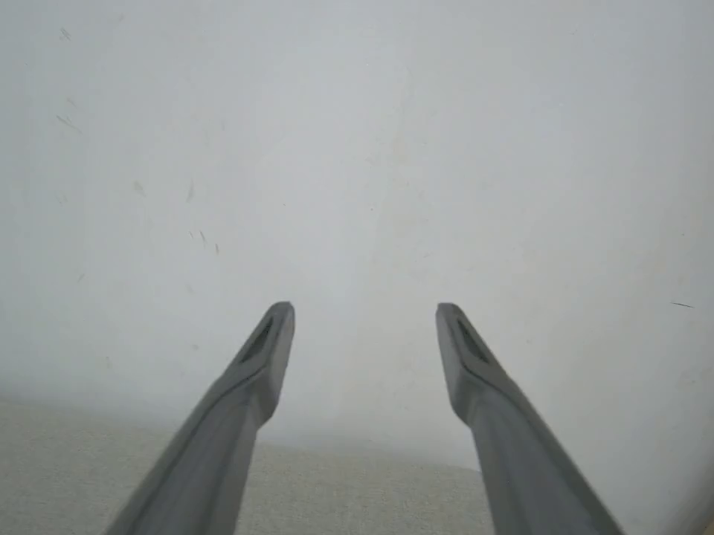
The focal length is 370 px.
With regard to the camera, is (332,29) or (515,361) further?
(515,361)

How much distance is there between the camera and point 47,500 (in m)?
0.311

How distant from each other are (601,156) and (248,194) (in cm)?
44.5

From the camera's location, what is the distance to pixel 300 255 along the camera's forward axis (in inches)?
19.26

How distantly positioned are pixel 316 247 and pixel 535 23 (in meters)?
0.368

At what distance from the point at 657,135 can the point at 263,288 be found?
1.790ft

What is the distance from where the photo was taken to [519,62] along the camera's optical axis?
411mm

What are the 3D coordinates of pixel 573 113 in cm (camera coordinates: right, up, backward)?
(26.1, 18.7, -42.9)

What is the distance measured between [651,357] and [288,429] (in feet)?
1.893

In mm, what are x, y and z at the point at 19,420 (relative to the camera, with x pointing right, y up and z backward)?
(-373, -170, -398)

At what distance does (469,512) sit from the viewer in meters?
0.381

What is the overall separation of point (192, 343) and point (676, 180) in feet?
2.288

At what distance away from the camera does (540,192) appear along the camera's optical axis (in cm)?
45.9

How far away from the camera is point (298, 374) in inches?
21.72

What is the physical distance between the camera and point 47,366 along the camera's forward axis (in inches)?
21.33

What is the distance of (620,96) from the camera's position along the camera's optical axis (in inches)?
16.62

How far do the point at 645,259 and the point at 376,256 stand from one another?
0.375 m

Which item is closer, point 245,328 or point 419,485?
point 419,485

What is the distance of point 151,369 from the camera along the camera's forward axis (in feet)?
1.794

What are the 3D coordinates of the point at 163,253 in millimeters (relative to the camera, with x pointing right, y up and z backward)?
(-254, 18, -486)
